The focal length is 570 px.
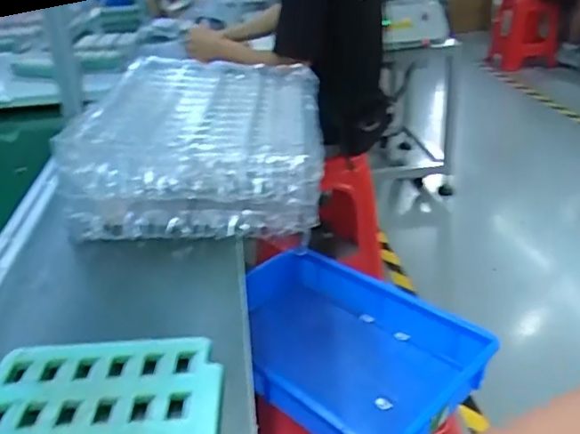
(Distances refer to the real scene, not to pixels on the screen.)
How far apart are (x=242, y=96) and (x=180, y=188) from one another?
1.312 ft

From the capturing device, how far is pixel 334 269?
3.539 ft

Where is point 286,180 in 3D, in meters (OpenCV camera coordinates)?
(-0.004, -0.050, 0.772)

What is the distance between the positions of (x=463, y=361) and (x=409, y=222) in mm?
1482

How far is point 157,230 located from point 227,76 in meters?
0.51

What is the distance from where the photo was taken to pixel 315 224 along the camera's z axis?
82.1cm

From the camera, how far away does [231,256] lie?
769 mm

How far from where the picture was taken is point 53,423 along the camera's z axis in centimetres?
49.0

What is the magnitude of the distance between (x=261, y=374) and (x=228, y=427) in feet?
1.11

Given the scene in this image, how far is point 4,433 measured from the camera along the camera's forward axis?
48.3 cm

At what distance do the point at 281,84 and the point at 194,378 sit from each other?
2.485ft

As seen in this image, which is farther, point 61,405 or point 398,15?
point 398,15

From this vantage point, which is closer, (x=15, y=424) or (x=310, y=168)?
(x=15, y=424)

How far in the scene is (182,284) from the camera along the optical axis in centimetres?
80.1

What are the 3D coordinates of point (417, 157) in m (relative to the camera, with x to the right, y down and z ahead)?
(0.638, -0.296, 2.855)

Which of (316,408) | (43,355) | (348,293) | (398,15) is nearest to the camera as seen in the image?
(43,355)

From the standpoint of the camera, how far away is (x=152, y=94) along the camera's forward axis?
1.09 metres

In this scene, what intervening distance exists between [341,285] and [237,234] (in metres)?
0.34

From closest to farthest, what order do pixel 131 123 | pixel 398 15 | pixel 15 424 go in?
pixel 15 424 < pixel 131 123 < pixel 398 15

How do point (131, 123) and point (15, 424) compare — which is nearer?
point (15, 424)

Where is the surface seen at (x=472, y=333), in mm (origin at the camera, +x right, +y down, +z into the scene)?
(275, 176, 861)

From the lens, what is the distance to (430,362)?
0.92 metres

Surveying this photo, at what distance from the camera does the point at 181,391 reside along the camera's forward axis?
516mm
